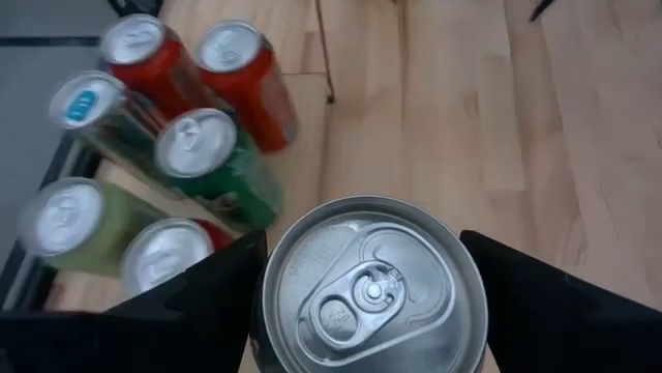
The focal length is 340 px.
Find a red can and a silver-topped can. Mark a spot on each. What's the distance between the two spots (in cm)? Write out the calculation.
Red can: pixel (235, 56), depth ≈ 25.1 cm
Silver-topped can: pixel (208, 156), depth ≈ 21.6 cm
Offset across the image ≈ 7.9 cm
Depth offset = 25.1 − 21.6 = 3.5 cm
Total distance = √(offset across the image² + depth offset²) = √(7.9² + 3.5²) = 8.6 cm
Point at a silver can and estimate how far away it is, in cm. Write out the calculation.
Location: (370, 306)
Edge pixels: (260, 284), (481, 284)
Apparent size = 481 − 260 = 221 px
True size ≈ 5.5 cm
Distance = focal length × true size ÷ apparent size = 340 × 5.5 ÷ 221 = 8.5 cm
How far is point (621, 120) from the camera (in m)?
0.381
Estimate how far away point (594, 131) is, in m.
0.379
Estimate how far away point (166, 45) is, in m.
0.270
